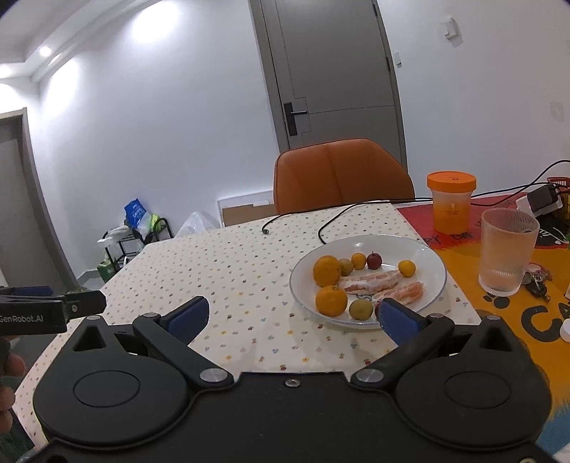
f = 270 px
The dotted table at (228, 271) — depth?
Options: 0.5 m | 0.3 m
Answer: 0.5 m
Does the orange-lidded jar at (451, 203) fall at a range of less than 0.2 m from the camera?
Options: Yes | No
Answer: No
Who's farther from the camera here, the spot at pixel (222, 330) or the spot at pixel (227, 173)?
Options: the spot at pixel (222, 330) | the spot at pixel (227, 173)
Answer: the spot at pixel (227, 173)
